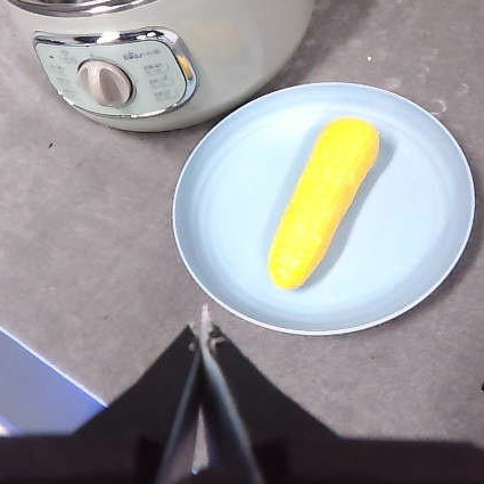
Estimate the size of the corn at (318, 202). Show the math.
Real span ~ 12.9 cm
Endpoints: (278, 284), (361, 118)
Span in the image = sqrt((361 - 278)**2 + (284 - 118)**2) = 186 px
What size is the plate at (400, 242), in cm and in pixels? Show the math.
Real span ~ 19.7 cm
Endpoints: (173, 208), (474, 208)
Span in the image = 474 - 173 = 301 px
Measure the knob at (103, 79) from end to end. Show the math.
Real span ~ 3.8 cm
Endpoints: (86, 62), (125, 101)
Span in the image = sqrt((125 - 86)**2 + (101 - 62)**2) = 55 px
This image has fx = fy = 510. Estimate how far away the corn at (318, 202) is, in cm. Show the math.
Distance from the camera = focal length * real span / span in the image = 510 * 12.9 / 186 = 35.4 cm
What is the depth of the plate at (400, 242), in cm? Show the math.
Distance from the camera = focal length * real span / span in the image = 510 * 19.7 / 301 = 33.4 cm
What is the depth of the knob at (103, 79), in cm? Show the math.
Distance from the camera = focal length * real span / span in the image = 510 * 3.8 / 55 = 35.2 cm
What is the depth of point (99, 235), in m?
0.409
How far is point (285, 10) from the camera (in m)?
0.369
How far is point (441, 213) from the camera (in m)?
0.339
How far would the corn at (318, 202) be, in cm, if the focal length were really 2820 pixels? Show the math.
Distance from the camera = focal length * real span / span in the image = 2820 * 12.9 / 186 = 195.6 cm
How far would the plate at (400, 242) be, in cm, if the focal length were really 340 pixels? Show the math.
Distance from the camera = focal length * real span / span in the image = 340 * 19.7 / 301 = 22.3 cm
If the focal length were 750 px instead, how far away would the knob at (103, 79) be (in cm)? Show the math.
Distance from the camera = focal length * real span / span in the image = 750 * 3.8 / 55 = 51.8 cm
